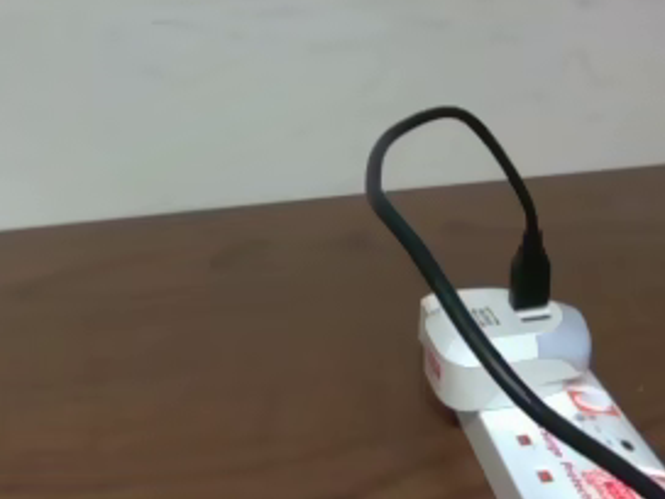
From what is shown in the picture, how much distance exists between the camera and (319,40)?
57.3cm

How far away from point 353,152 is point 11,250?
0.263 m

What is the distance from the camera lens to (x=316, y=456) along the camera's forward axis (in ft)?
1.169

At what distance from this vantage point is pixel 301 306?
0.477 m

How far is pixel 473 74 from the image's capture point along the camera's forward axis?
1.972 ft

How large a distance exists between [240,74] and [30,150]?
0.162 meters

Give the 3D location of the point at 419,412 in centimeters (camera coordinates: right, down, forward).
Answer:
(4.2, 7.9, 38.3)

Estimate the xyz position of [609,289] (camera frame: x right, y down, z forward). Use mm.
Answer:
(164, 25, 482)

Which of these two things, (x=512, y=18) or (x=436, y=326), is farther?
(x=512, y=18)

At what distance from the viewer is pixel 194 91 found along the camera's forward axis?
573 mm

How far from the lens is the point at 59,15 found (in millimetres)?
537

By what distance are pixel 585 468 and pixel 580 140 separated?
14.97 inches

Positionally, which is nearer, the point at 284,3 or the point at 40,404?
the point at 40,404

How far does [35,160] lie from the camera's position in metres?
0.573

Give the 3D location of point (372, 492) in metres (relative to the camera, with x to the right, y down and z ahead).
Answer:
(0.017, 0.104, 0.334)

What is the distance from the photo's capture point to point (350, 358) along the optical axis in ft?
1.401

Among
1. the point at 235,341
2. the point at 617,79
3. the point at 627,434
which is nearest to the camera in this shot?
the point at 627,434

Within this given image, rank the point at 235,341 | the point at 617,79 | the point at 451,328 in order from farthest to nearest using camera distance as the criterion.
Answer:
the point at 617,79, the point at 235,341, the point at 451,328

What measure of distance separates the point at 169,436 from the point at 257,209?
0.266 meters

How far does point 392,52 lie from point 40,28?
0.245 metres

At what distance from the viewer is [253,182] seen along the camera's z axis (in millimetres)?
608

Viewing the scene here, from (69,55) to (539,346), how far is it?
38.3 centimetres

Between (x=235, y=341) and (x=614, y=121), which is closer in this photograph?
(x=235, y=341)
